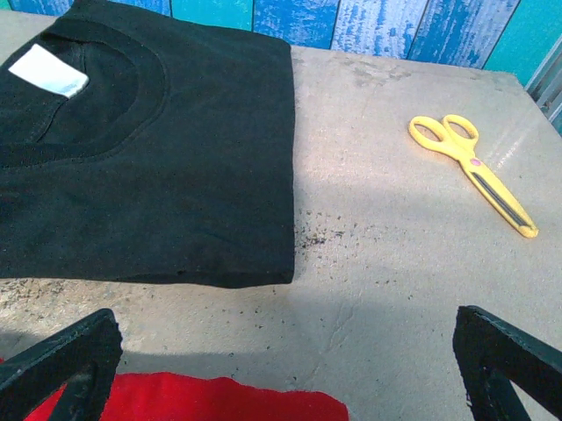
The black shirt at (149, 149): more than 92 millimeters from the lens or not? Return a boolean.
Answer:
True
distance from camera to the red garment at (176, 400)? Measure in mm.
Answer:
Looks like 132 millimeters.
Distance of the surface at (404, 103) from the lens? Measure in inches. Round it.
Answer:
The depth is 13 inches.
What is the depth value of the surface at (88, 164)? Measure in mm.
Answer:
I'd say 216 millimeters.
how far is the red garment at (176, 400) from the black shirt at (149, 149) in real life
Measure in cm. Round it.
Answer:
Around 16 centimeters, point to point.
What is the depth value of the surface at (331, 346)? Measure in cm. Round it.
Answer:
The camera is 18 centimeters from the surface at (331, 346).
